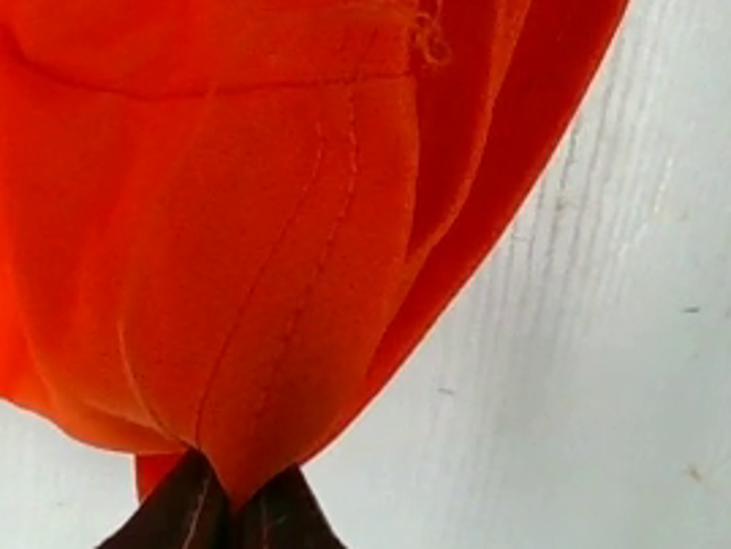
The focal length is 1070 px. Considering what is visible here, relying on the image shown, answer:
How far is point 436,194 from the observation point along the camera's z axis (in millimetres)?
160

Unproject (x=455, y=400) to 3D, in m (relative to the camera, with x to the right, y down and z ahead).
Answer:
(0.023, 0.033, 0.280)

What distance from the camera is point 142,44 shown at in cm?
22.9

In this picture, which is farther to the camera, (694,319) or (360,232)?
(694,319)

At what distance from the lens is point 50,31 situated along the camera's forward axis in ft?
0.757

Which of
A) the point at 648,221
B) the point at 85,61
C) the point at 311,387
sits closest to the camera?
the point at 311,387

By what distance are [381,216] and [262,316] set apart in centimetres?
2.2

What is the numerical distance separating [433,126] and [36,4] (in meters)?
0.111

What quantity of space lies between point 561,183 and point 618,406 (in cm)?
6.3

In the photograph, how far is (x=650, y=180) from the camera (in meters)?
0.267

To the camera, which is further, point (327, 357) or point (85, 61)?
point (85, 61)

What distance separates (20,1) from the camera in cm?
22.9

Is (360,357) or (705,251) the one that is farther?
(705,251)

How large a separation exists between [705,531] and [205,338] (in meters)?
0.202

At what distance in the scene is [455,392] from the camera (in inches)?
10.99

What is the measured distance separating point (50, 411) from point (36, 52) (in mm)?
86

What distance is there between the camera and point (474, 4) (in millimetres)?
169

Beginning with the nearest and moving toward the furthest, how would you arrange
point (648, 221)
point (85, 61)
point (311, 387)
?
point (311, 387) < point (85, 61) < point (648, 221)

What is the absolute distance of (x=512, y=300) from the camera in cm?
27.3

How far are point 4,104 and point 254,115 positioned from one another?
0.349ft

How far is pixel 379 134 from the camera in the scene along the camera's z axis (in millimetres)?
150

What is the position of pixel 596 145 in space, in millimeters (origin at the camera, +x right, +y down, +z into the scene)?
(55, -31, 263)

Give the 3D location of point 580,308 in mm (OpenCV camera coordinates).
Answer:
(54, 9, 275)
